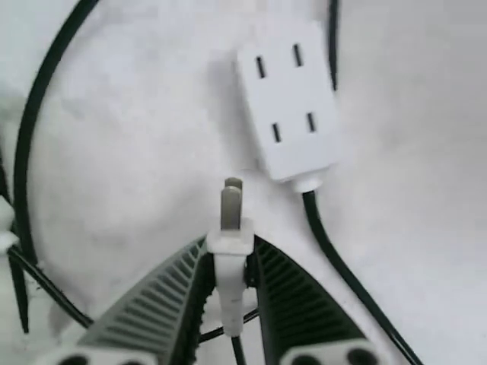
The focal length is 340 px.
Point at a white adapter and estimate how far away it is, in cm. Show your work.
Location: (283, 70)
Opposite edges: (248, 115), (334, 102)
Apparent size = √((334 - 248)² + (115 - 102)²) = 87 px
True size ≈ 3.2 cm
Distance = focal length × true size / apparent size = 340 × 3.2 / 87 = 12.5 cm
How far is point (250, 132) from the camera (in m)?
0.149
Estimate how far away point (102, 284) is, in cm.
17.5
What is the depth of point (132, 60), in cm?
14.5
